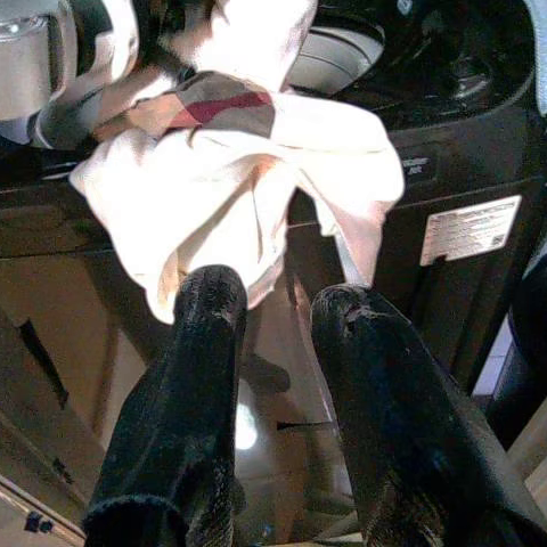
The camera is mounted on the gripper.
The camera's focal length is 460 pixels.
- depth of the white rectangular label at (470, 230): 0.300m
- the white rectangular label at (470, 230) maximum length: 0.061m
